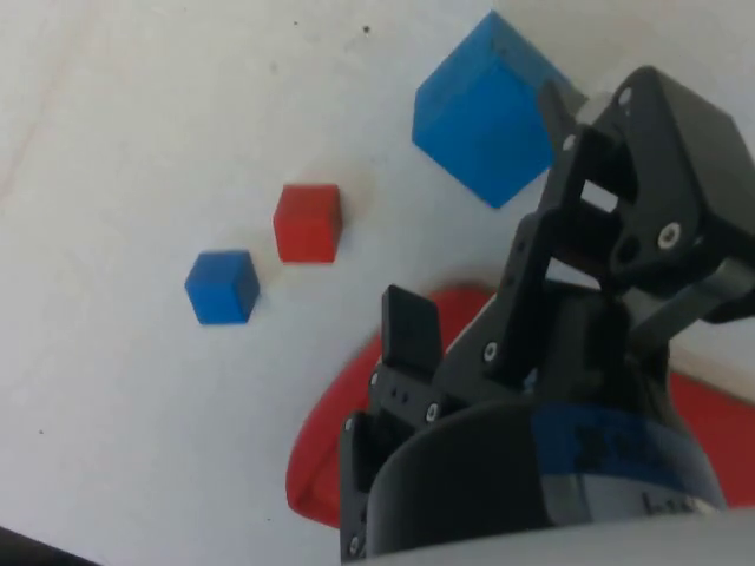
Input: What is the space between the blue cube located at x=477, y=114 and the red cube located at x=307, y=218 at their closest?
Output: 0.065 meters.
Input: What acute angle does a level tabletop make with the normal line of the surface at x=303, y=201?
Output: 2 degrees.
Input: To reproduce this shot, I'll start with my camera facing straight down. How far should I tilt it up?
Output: 40 degrees.
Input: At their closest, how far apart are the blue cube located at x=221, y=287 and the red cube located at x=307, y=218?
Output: 0.033 meters.
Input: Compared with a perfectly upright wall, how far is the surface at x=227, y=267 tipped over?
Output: 1 degree.
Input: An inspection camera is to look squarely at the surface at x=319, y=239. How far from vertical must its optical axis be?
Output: 3 degrees.
